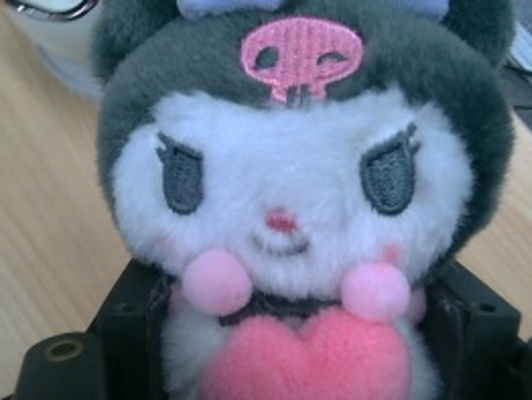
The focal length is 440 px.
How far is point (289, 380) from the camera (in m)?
0.069
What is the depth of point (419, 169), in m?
0.072
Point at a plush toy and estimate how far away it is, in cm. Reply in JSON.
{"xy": [305, 137], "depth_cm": 7.2}
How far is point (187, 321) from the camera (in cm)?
8.0
